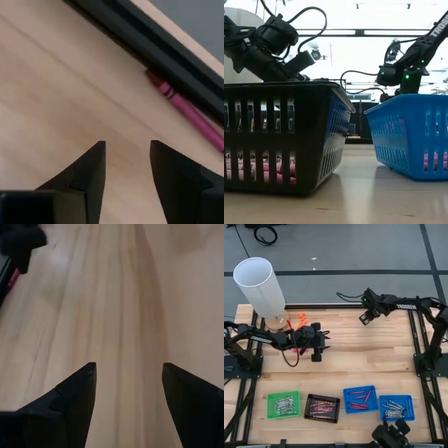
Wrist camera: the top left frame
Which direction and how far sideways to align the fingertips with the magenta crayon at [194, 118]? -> 5.0 cm to the right.
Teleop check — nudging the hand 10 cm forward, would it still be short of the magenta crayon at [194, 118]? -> No.
